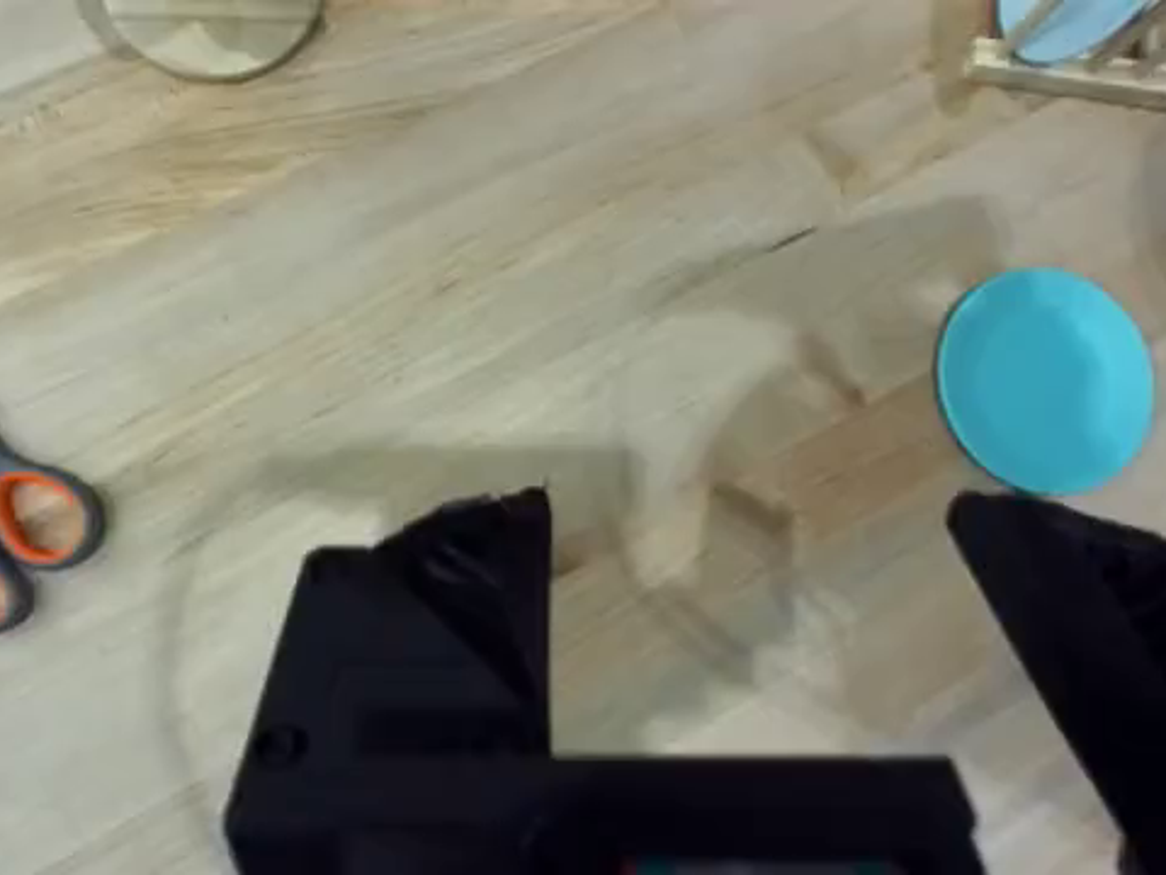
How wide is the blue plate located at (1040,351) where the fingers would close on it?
0.115 m.
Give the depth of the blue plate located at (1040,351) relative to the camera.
0.446 m.
